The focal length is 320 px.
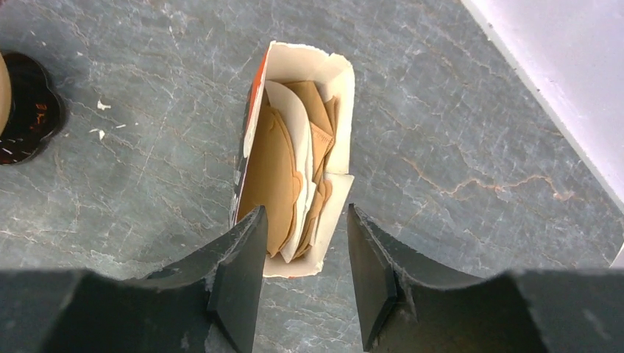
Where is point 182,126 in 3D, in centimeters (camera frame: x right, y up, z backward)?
(-11.9, 4.7, -29.5)

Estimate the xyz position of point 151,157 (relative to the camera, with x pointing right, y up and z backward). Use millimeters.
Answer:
(-145, 19, -290)

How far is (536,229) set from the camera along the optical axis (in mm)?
410

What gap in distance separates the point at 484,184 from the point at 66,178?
0.438 m

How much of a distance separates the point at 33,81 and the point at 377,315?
0.318 meters

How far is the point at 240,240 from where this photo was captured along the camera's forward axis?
3.95 inches

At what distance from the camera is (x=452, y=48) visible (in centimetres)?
36.3

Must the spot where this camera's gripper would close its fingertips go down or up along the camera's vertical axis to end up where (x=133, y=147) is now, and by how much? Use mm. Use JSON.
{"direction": "up", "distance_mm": 44}

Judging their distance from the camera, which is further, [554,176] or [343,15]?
[554,176]

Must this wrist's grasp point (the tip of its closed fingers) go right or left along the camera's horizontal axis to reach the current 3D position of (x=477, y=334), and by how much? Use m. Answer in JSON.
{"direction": "right", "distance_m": 0.022}

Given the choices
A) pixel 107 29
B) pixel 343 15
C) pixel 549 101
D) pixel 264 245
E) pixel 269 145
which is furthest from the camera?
pixel 549 101

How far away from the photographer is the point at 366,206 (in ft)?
1.137

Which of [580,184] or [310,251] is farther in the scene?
[580,184]

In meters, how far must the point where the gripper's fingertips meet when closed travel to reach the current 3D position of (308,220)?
0.067

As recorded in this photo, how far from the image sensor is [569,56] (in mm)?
356

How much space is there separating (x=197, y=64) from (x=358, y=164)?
0.615 feet

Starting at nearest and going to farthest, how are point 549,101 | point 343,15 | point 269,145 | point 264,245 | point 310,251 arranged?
point 264,245, point 310,251, point 269,145, point 343,15, point 549,101

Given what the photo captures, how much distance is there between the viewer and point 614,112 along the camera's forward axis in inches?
14.58

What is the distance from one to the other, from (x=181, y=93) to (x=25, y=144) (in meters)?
0.129

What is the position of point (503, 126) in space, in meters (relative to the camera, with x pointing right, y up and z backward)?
(0.237, 0.063, -0.387)

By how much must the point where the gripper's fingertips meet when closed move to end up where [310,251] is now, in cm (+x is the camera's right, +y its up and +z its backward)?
(0.2, -3.2, -6.0)

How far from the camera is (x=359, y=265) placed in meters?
0.108

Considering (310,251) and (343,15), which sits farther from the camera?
(343,15)

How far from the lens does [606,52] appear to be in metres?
0.328

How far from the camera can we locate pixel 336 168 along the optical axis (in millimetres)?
210

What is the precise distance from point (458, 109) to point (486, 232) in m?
0.154

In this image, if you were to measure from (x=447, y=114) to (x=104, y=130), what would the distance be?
35.2cm
